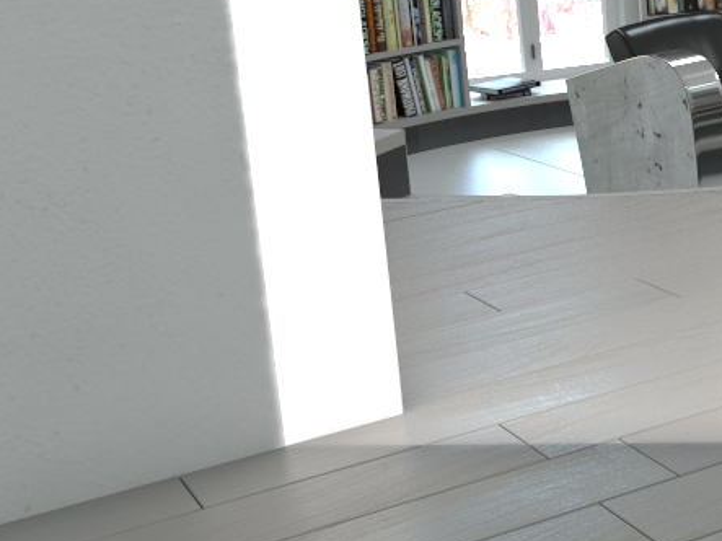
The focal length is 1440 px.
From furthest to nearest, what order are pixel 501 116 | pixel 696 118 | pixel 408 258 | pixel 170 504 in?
1. pixel 501 116
2. pixel 696 118
3. pixel 408 258
4. pixel 170 504

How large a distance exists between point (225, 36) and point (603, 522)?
2.28 ft

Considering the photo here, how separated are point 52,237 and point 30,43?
0.22m

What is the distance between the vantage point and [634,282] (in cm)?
229

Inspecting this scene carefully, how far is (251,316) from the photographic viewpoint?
1.78m

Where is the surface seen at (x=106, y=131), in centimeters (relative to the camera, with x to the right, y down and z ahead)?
(-29, -16, 166)

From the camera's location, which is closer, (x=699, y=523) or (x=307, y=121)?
(x=699, y=523)

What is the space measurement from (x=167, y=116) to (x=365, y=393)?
440 mm

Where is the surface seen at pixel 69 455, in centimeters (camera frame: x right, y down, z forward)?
(-33, 21, 173)

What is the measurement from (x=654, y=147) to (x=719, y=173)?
25cm

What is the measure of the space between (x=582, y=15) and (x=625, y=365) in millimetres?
32919

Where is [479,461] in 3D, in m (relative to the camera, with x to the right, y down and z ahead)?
(0.14, 0.22, 1.71)

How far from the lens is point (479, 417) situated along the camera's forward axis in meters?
1.84

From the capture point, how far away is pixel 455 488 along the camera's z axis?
166 cm

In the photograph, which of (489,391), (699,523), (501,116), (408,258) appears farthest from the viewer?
(501,116)

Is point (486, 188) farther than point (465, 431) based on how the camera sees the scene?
Yes

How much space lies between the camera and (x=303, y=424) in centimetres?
184

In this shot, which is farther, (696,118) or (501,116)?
(501,116)

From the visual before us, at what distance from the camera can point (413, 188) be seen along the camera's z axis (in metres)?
6.19

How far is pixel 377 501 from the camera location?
1649 mm

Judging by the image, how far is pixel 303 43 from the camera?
1726 mm

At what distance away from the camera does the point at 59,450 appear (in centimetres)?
173

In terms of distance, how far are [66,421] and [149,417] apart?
0.10 m
